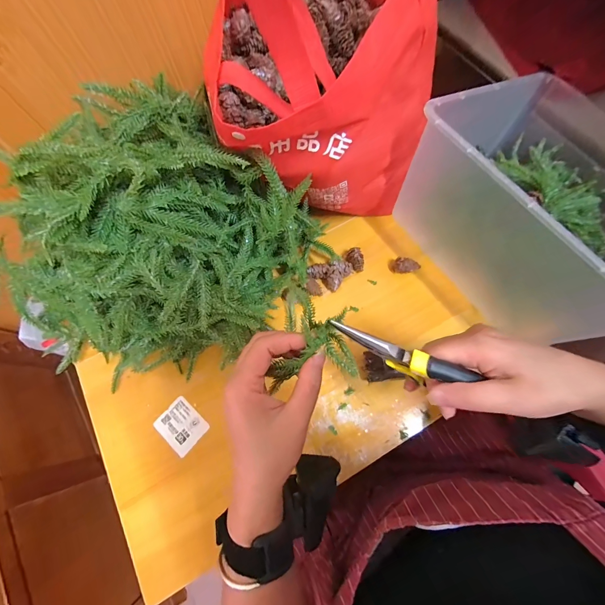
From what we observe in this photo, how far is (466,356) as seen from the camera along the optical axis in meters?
0.22

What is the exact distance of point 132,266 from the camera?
0.27m

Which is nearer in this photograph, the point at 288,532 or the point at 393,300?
the point at 288,532

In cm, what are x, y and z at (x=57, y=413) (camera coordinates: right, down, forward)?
(-55.4, 25.2, 66.4)

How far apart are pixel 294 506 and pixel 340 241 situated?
0.35 metres

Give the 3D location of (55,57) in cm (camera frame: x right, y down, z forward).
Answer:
(-32.0, -31.8, 38.1)

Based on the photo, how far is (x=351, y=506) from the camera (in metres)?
0.38

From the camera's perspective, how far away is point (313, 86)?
0.732 feet

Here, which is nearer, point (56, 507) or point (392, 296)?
point (392, 296)

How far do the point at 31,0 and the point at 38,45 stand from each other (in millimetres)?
44

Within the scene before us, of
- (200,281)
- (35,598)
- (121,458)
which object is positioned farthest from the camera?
(35,598)

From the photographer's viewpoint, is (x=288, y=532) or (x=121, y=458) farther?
(x=121, y=458)

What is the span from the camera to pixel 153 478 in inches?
13.74

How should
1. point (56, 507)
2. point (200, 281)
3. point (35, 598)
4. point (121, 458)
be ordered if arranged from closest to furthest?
point (200, 281) < point (121, 458) < point (35, 598) < point (56, 507)

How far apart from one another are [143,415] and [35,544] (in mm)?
373

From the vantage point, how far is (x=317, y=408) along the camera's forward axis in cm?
37.2

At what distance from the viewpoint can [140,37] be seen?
40.6 centimetres

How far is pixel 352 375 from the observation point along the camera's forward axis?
382 millimetres

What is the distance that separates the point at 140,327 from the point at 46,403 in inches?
21.75

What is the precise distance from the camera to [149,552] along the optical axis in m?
0.33

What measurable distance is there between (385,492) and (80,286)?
1.402 ft

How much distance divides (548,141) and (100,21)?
25.69 inches

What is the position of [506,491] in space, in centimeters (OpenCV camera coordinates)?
(15.8, 14.6, 22.7)
